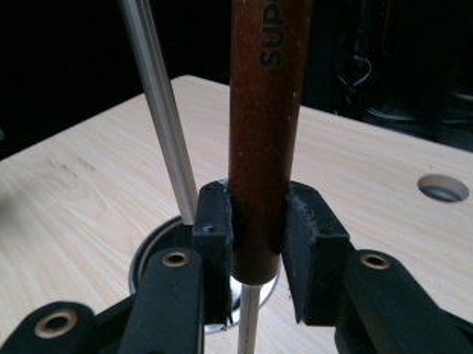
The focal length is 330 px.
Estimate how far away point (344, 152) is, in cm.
43.3
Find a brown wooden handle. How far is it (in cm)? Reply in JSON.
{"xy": [269, 20], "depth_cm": 7.0}
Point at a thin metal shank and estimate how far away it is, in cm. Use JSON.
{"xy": [146, 37], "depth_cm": 18.6}
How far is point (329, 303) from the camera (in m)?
0.075
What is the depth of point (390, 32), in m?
1.589
